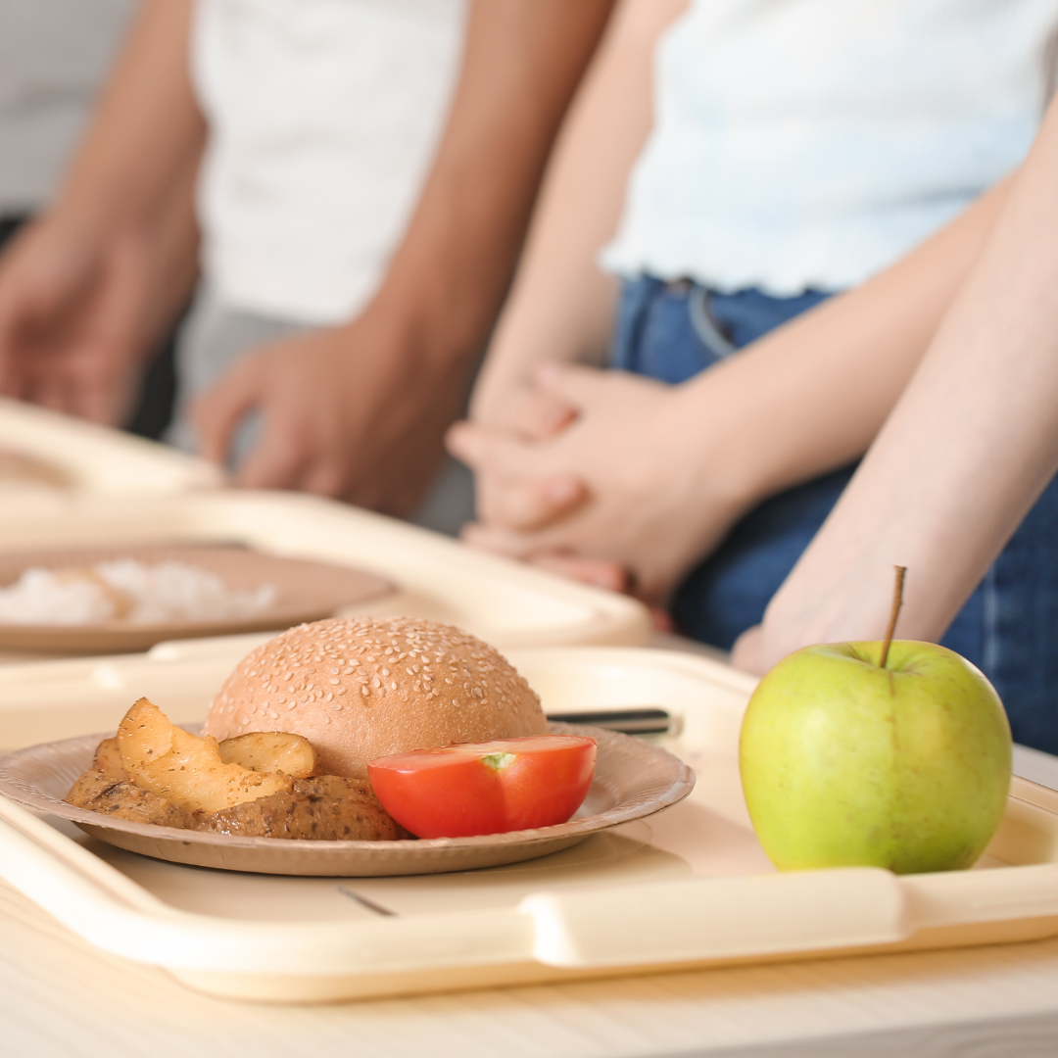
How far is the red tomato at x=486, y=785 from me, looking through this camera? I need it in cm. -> approximately 65 cm
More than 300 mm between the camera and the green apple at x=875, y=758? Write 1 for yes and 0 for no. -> 1
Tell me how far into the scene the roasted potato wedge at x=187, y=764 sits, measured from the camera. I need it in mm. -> approximately 657 mm
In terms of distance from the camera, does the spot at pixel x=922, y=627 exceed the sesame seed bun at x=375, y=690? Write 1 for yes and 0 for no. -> 1
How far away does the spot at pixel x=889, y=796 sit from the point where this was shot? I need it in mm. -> approximately 624 mm
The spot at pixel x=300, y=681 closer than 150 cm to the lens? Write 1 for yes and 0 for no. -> 1
